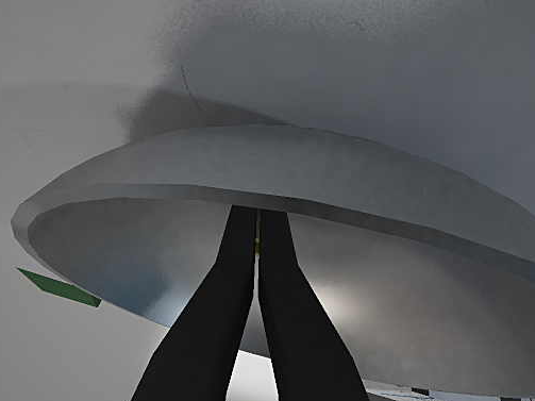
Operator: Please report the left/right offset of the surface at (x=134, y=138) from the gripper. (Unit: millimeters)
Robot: Just about 40 millimeters left.
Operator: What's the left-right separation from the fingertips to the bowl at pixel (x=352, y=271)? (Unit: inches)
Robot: Best guess: 1.6 inches right.
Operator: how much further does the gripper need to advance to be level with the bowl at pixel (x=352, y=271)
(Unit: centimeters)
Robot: Approx. 1.0 centimeters.
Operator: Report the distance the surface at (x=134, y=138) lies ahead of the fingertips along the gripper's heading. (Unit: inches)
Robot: Estimated 0.4 inches.
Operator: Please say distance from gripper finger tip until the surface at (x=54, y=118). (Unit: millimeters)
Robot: Something like 74 millimeters.
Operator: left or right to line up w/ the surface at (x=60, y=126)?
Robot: Going by the photo, left.
